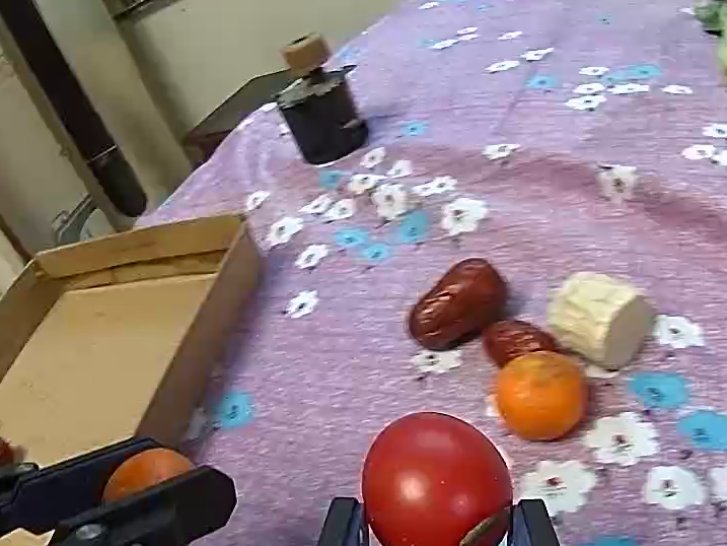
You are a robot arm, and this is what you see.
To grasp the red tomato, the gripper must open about 28 mm.
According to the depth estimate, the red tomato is 111 mm from the camera.
